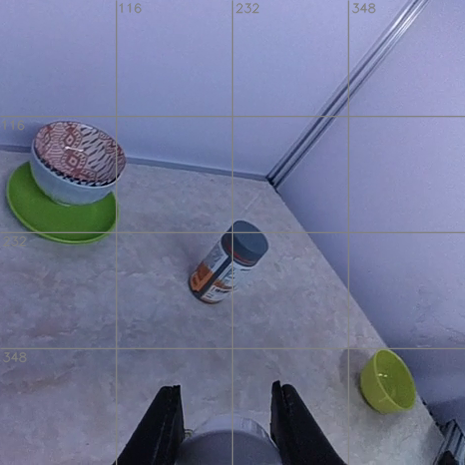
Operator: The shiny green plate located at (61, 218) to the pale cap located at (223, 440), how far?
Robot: 39.1 cm
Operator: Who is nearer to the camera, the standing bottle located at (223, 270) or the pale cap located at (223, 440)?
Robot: The pale cap
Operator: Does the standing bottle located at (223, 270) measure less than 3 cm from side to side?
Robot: No
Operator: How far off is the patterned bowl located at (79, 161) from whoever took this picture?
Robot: 44.3 cm
